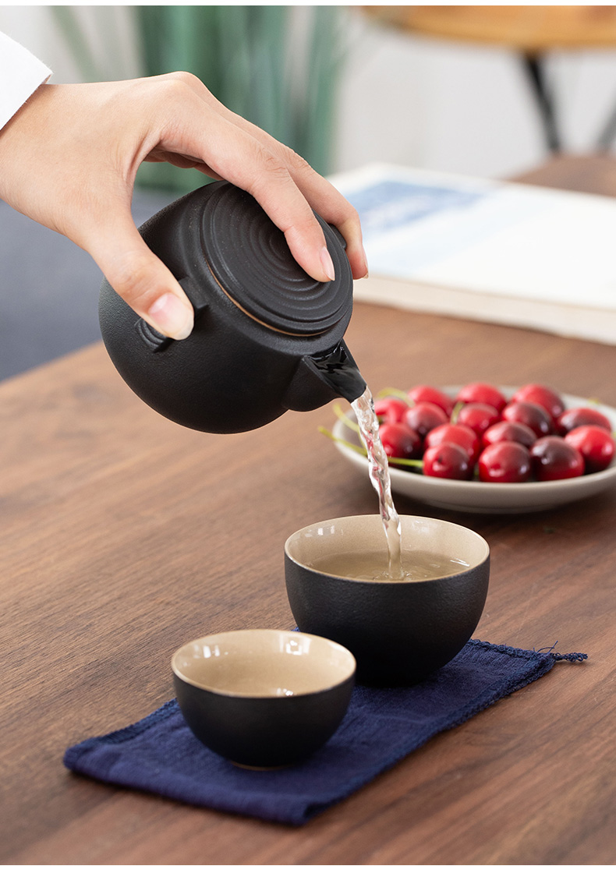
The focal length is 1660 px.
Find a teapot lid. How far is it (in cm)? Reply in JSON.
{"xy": [270, 266], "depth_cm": 61.3}
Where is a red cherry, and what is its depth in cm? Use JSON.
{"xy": [455, 437], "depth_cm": 79.6}
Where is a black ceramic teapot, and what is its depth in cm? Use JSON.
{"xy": [235, 320], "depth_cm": 60.5}
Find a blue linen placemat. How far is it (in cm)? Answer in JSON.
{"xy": [330, 765], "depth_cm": 57.5}
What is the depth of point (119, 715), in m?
0.614
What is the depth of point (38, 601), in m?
0.702
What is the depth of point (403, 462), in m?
0.798
